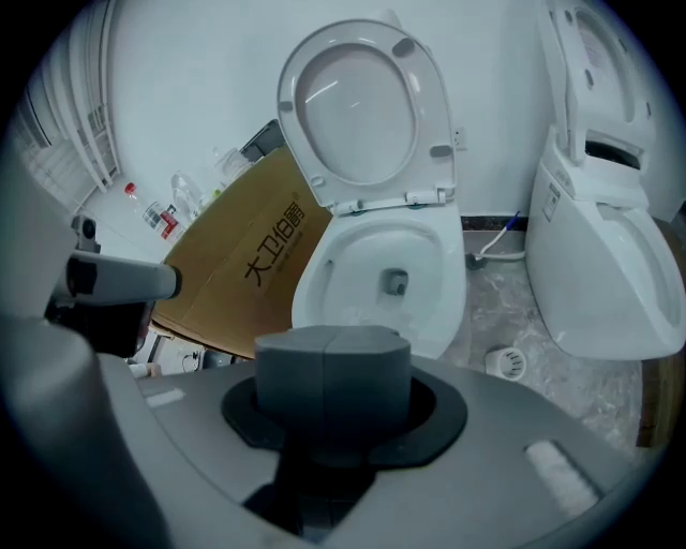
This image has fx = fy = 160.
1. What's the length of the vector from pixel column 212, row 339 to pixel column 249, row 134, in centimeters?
About 82.4 centimeters, straight-line.
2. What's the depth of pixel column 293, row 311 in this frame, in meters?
The camera is 0.343 meters from pixel column 293, row 311.
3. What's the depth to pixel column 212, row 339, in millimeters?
That's 350 millimeters.
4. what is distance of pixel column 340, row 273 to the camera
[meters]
Depth: 0.460 meters.
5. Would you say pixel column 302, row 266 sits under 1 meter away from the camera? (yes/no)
yes
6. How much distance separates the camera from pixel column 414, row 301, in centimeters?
Somewhere near 40.3 centimeters.
